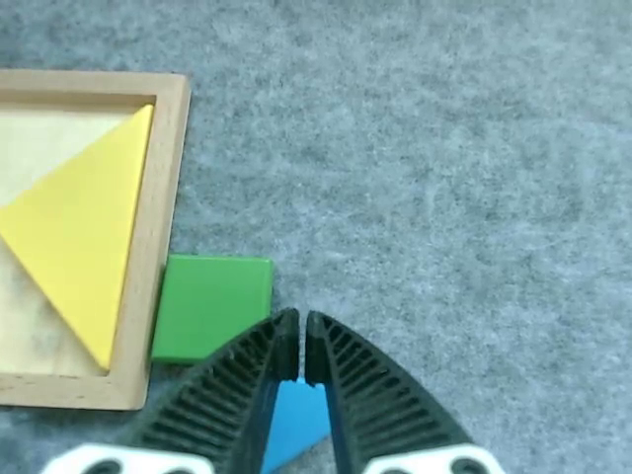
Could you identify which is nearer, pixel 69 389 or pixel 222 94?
pixel 69 389

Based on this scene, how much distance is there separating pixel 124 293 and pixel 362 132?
10.3 cm

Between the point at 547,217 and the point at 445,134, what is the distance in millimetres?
48

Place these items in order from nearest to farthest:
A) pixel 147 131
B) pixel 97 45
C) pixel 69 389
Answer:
1. pixel 69 389
2. pixel 147 131
3. pixel 97 45

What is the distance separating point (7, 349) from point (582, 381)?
18.8 centimetres

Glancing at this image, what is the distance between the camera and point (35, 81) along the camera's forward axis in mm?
170

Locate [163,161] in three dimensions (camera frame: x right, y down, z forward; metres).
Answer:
(-0.060, -0.028, 0.161)

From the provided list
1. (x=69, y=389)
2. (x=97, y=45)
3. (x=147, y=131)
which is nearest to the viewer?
(x=69, y=389)

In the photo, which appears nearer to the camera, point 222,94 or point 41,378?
point 41,378

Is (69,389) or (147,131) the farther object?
(147,131)

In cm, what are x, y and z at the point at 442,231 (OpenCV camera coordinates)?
(4.1, -0.2, 16.2)

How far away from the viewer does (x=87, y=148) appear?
0.526 feet

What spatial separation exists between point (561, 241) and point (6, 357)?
193mm

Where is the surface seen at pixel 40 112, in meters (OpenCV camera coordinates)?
(-0.112, -0.049, 0.174)

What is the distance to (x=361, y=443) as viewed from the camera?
0.08 m

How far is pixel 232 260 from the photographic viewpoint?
5.89 inches

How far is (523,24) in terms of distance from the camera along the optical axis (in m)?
0.19

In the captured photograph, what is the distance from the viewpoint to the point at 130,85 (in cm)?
17.0

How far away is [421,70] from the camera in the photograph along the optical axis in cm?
18.2

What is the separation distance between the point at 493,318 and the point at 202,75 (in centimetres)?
14.5

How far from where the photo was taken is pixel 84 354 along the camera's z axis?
5.67 inches

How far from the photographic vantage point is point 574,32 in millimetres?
188
